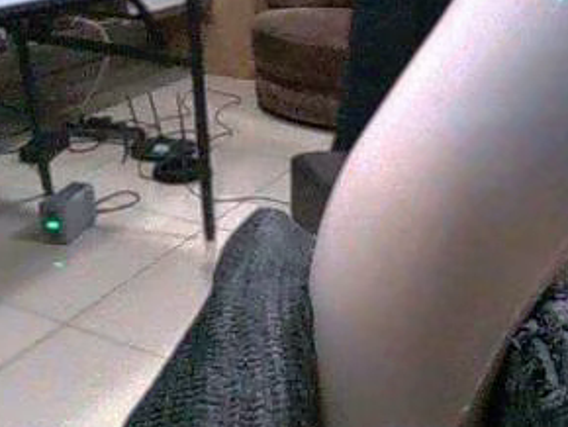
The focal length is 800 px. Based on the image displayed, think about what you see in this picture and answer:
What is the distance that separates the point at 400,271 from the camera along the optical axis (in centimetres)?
6.7

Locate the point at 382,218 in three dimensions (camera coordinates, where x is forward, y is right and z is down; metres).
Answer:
(0.068, 0.009, 0.000)

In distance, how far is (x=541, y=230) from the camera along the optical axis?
0.212 ft

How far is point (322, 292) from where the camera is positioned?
0.074m

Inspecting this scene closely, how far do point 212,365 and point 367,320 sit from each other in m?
0.014

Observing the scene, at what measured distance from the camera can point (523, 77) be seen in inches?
2.44

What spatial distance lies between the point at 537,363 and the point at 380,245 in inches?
0.67

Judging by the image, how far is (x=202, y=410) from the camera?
62 millimetres

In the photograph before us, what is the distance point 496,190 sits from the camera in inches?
2.50

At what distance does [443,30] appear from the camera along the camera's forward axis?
70 millimetres

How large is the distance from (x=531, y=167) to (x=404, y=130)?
0.012 m

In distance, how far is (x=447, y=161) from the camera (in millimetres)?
65

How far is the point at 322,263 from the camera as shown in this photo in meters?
0.074

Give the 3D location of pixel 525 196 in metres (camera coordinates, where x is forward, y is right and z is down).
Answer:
(0.063, 0.020, -0.001)

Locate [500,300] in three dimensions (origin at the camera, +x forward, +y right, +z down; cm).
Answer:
(6.7, 1.8, 0.7)

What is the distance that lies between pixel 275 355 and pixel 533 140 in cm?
2.8

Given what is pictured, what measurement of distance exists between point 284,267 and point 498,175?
0.082ft

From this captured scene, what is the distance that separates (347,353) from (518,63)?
0.029 m
